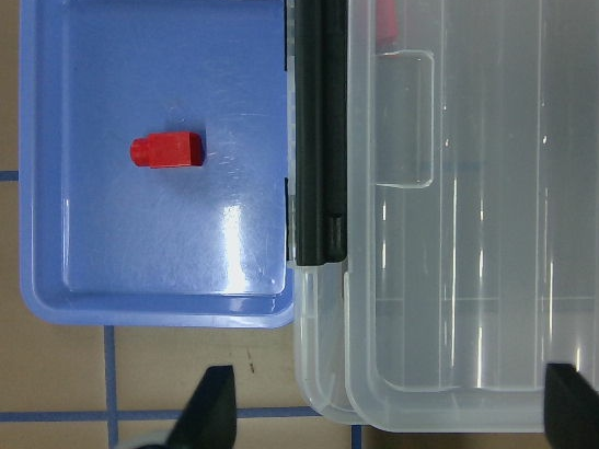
To center the red block seen at (x=168, y=150) on the tool axis, the gripper moves 179mm left and 60mm up.
The red block seen at (x=168, y=150) lies ahead of the gripper tips, along the gripper axis, by 304mm.
